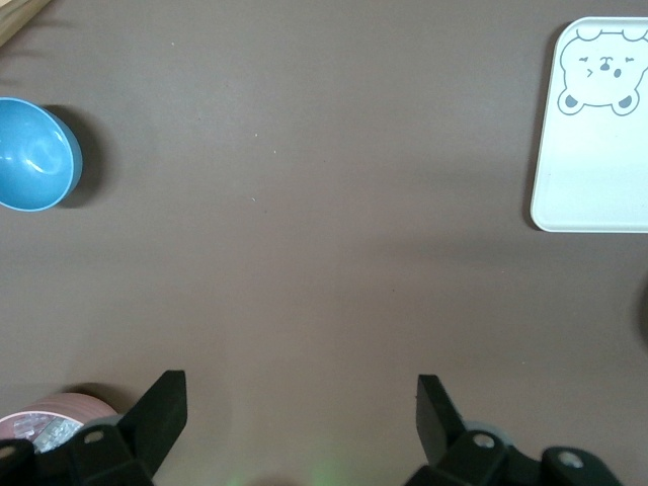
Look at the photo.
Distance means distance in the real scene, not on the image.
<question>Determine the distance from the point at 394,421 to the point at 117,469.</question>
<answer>Best guess: 61.8 centimetres.</answer>
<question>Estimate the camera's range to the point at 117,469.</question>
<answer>I'd estimate 8.5 centimetres.</answer>
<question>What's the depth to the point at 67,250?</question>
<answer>That's 56.0 centimetres.</answer>
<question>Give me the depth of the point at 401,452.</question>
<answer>Roughly 65.1 centimetres from the viewpoint.</answer>
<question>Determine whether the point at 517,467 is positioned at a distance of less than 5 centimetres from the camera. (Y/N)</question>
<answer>N</answer>
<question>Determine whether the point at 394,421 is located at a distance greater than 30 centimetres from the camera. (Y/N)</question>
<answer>Y</answer>
